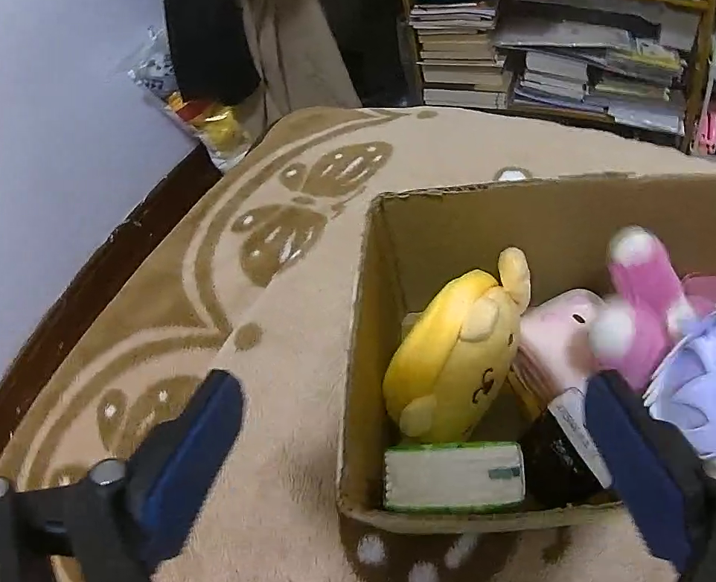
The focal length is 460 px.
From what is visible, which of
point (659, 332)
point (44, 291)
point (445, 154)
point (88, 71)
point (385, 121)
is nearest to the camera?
point (659, 332)

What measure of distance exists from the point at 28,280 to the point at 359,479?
1107mm

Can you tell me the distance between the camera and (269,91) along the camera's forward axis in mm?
1027

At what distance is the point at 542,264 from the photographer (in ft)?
0.798

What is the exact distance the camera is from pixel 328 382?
0.958 feet

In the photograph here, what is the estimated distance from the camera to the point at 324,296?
13.27 inches

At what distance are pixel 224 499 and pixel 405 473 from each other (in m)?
0.149

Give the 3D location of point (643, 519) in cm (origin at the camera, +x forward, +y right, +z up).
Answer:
(6.8, 5.2, -4.6)

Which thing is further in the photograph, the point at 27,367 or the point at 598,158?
the point at 27,367

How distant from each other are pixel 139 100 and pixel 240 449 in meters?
1.049

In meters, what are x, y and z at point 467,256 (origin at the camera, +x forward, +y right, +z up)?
(0.243, 0.059, 0.018)

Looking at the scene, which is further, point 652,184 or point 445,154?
point 445,154

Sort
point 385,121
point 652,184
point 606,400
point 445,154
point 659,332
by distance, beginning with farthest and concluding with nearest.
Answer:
1. point 385,121
2. point 445,154
3. point 652,184
4. point 659,332
5. point 606,400

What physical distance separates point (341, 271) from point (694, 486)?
0.303 metres

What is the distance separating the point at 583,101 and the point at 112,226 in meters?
1.224

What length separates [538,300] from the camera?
0.889 ft

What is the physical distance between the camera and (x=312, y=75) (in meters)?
1.013

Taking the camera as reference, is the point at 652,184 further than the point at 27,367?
No

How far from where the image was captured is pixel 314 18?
904mm

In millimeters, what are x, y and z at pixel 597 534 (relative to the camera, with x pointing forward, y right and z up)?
(200, 124, -137)

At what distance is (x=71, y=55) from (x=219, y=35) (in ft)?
1.212

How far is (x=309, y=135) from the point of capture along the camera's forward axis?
51.5 centimetres

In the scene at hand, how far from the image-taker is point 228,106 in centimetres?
101.3
